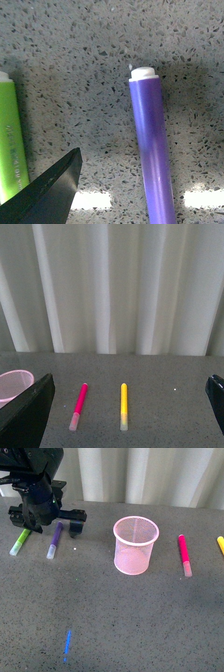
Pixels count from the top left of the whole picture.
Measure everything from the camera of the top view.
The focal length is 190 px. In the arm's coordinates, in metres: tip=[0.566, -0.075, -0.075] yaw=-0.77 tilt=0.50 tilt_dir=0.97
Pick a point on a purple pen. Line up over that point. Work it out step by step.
Purple pen: at (152, 149)
Spot straight below the gripper: (152, 153)
Offset right in the picture ≈ 0.000 m
Offset up in the picture ≈ 0.004 m
Picture right, in the arm's axes = (cos(yaw), sin(yaw)) = (cos(-0.77), sin(-0.77)) = (0.718, -0.696)
Picture up, in the arm's axes = (-sin(yaw), cos(yaw)) = (0.696, 0.718)
Move = offset right * picture right + offset up * picture up = 0.000 * (0.718, -0.696) + 0.004 * (0.696, 0.718) = (0.003, 0.003) m
New position = tip + move = (0.566, -0.075) + (0.003, 0.003) = (0.569, -0.072) m
Length of the move = sqrt(0.003^2 + 0.003^2) = 0.004 m
Lined up before moving (within 0.02 m)? 0.004 < 0.02, so yes
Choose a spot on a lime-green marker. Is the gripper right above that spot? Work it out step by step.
Lime-green marker: at (7, 135)
Spot straight below the gripper: (152, 153)
Offset right in the picture ≈ -0.079 m
Offset up in the picture ≈ 0.008 m
Picture right, in the arm's axes = (cos(yaw), sin(yaw)) = (cos(-0.77), sin(-0.77)) = (0.718, -0.696)
Picture up, in the arm's axes = (-sin(yaw), cos(yaw)) = (0.696, 0.718)
Move = offset right * picture right + offset up * picture up = -0.079 * (0.718, -0.696) + 0.008 * (0.696, 0.718) = (-0.051, 0.061) m
New position = tip + move = (0.566, -0.075) + (-0.051, 0.061) = (0.515, -0.014) m
Length of the move = sqrt((-0.051)^2 + 0.061^2) = 0.080 m
Lined up (within 0.02 m)? 0.080 >= 0.02, so no
